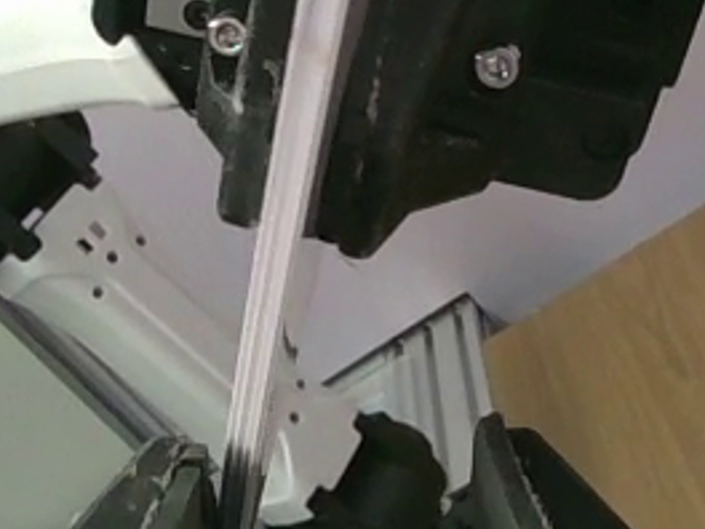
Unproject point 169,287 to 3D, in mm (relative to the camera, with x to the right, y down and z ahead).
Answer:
(-91, 10, 527)

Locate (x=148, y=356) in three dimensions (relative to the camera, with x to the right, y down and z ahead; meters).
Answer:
(-0.099, 0.043, 0.516)

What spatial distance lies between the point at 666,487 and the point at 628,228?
29.4 centimetres

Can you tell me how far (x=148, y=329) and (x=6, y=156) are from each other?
10.7 cm

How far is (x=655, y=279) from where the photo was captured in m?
0.746

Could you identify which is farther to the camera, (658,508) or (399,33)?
(658,508)

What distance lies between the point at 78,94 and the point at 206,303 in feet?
1.766

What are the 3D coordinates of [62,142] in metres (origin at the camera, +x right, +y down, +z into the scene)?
(-0.139, -0.058, 0.495)

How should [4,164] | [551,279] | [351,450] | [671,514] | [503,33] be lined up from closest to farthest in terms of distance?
1. [503,33]
2. [4,164]
3. [351,450]
4. [671,514]
5. [551,279]

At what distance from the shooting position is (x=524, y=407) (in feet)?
2.429

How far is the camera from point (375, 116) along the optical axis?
9.6 cm

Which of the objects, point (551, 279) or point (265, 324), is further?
point (551, 279)

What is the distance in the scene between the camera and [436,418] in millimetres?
795

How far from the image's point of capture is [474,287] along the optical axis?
880mm

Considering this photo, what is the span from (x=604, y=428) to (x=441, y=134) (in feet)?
1.823

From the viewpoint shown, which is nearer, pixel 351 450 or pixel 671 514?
pixel 351 450

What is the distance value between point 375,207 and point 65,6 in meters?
0.274

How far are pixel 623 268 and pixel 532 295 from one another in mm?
118

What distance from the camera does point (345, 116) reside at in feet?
0.311

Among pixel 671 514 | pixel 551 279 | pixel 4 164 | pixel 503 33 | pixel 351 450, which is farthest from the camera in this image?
pixel 551 279

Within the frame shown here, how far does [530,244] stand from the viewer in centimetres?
85.7

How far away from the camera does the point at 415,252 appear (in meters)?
0.865

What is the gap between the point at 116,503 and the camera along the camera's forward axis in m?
0.078
